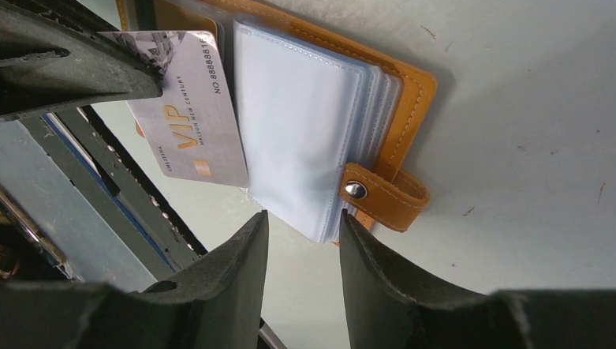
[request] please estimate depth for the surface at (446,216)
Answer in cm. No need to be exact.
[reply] Around 14 centimetres
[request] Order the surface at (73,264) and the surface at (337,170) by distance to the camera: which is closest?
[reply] The surface at (337,170)
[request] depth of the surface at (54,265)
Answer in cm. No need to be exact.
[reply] Around 61 centimetres
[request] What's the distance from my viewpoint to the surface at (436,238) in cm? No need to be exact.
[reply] Around 15 centimetres
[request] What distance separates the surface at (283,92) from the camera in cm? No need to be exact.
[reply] Around 13 centimetres
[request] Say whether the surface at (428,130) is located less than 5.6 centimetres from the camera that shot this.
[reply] No
